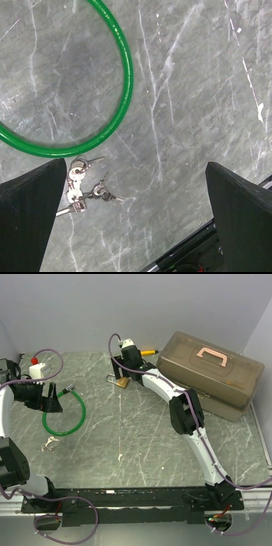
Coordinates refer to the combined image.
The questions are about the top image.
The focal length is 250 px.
1. the key at (76,175) less than 5 inches from the end effector fingertips
(Y/N)
N
